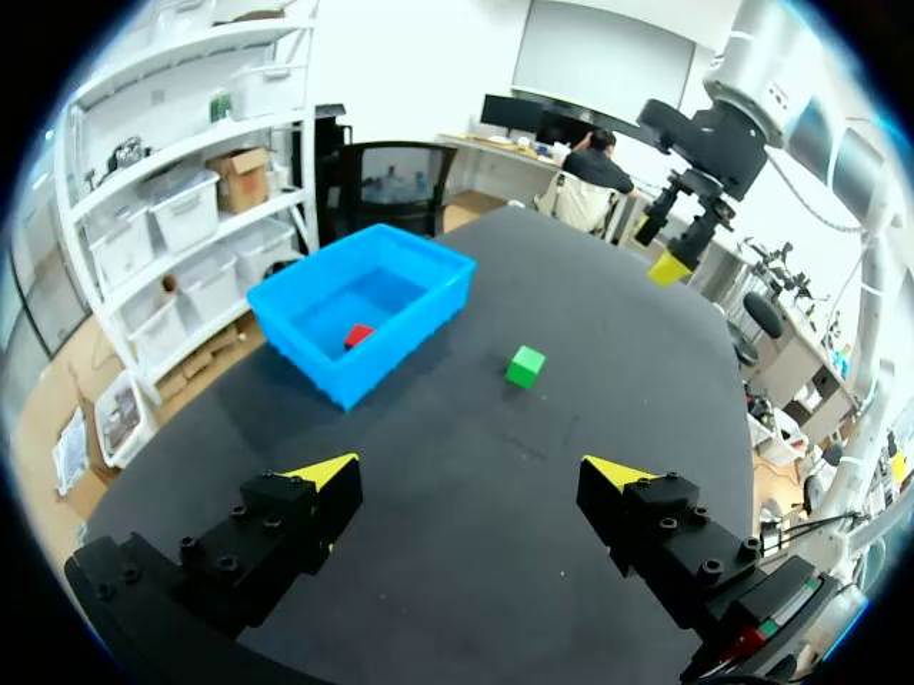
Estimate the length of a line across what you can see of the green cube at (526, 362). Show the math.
Physical size ≈ 3.9 cm
Endpoints: (517, 382), (533, 350)
Apparent size = sqrt((533 - 517)^2 + (382 - 350)^2) = 36 px
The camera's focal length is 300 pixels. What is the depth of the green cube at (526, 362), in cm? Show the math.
Depth = focal length * physical size / apparent size = 300 * 3.9 / 36 = 32.5 cm
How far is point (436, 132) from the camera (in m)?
2.267
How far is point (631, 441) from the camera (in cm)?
29.8
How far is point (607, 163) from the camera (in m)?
1.609
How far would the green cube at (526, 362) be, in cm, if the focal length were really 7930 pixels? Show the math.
Depth = focal length * physical size / apparent size = 7930 * 3.9 / 36 = 859.1 cm
